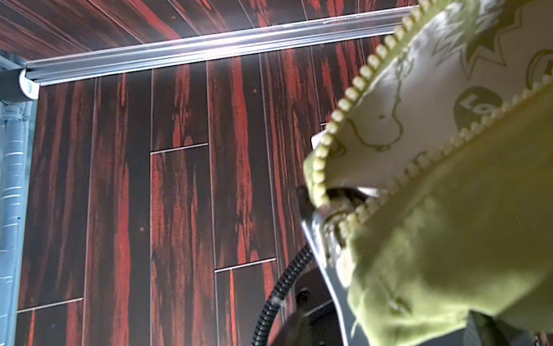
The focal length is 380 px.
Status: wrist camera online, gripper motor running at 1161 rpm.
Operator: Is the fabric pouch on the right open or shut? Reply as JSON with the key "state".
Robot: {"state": "open"}
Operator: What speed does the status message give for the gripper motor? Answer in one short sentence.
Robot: The gripper motor is running at 1161 rpm.
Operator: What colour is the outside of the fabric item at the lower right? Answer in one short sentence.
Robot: The outside of the fabric item is yellow-green.
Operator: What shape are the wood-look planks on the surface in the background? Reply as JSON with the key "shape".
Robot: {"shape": "rectangular"}
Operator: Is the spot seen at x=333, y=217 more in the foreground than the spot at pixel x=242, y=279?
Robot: Yep.
